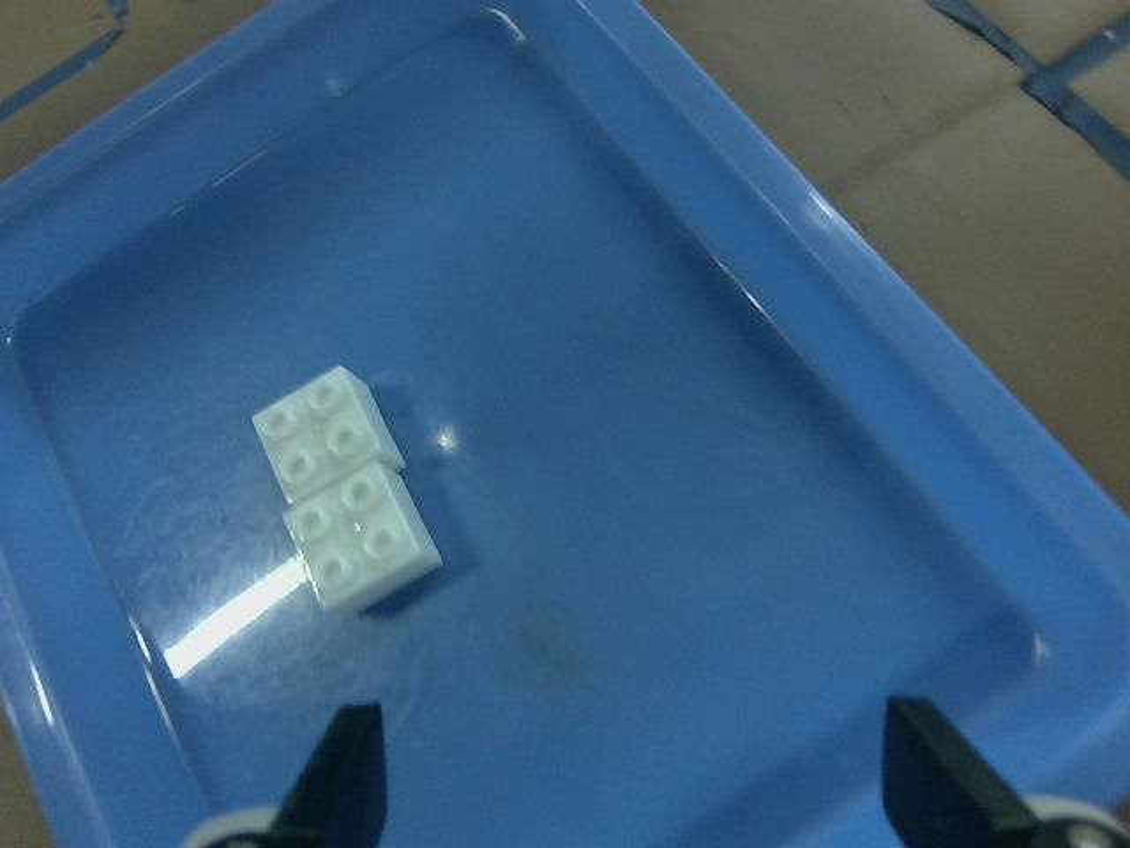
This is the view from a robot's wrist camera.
width of the block at pixel (323, 431):
3 centimetres
